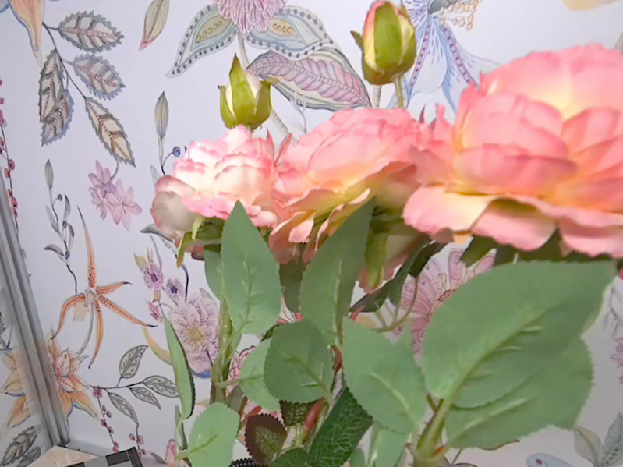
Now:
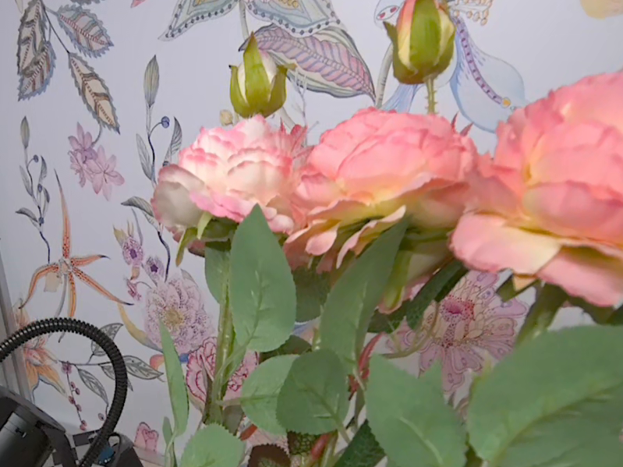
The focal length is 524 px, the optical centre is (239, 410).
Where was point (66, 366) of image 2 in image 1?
[97, 391]
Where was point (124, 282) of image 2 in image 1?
[147, 305]
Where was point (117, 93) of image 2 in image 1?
[131, 130]
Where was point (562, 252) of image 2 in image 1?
[490, 207]
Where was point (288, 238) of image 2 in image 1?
[272, 230]
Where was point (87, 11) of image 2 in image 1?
[100, 58]
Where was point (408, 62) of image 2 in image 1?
[374, 65]
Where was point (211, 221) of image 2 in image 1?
[204, 223]
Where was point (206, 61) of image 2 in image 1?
[210, 91]
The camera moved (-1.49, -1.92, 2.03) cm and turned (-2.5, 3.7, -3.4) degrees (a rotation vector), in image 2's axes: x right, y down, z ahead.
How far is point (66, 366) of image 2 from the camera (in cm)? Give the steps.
Match in image 1: (97, 391)
Lens distortion: small
Without the rotation = (97, 391) rotated by (2.5, -3.7, 3.4) degrees = (62, 358)
Disparity in y = 358 - 366 = -8 px, too small to triangulate
Depth ≈ 90.1 cm
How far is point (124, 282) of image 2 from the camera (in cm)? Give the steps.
Match in image 1: (147, 305)
Lens distortion: small, but non-square pixels can throw off triangulation
Depth ≈ 76.7 cm
